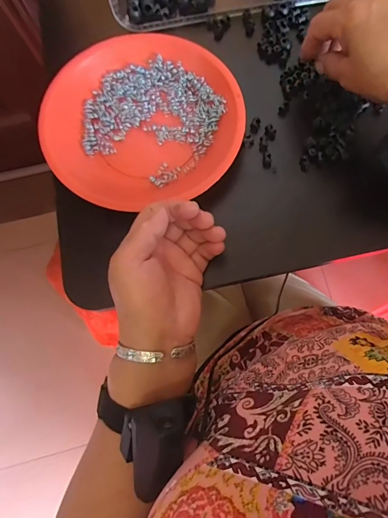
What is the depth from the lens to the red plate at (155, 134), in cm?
35.9
